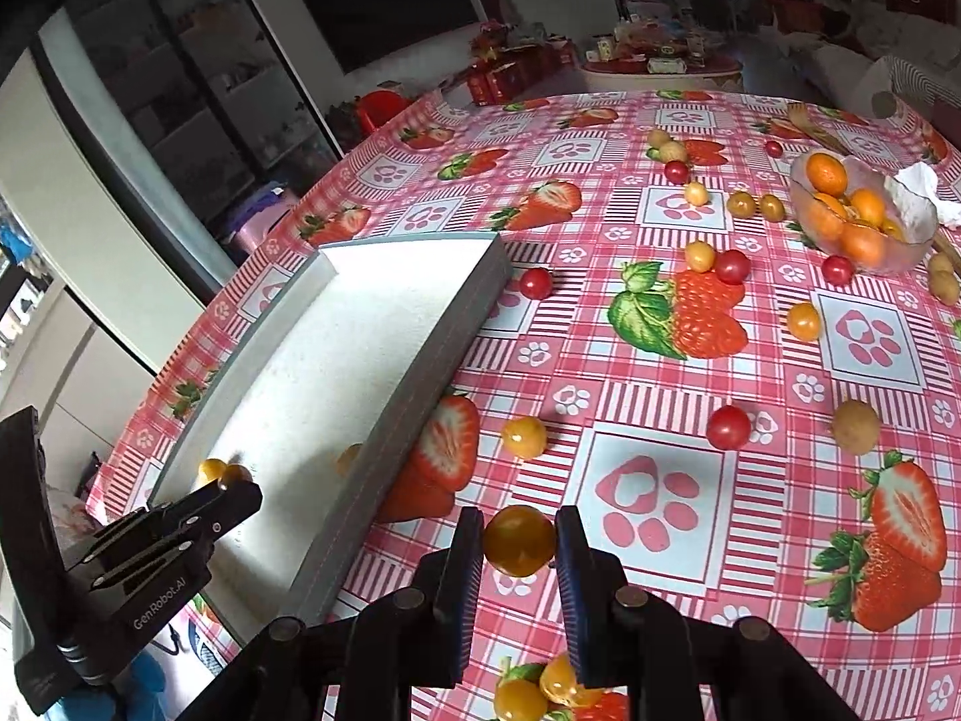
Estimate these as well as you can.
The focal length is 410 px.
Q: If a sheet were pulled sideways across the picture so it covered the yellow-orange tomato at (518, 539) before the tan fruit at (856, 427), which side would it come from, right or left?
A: left
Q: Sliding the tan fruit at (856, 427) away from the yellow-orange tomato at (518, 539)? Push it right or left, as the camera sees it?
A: right
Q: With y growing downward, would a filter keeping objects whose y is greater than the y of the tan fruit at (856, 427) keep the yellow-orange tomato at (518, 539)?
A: yes
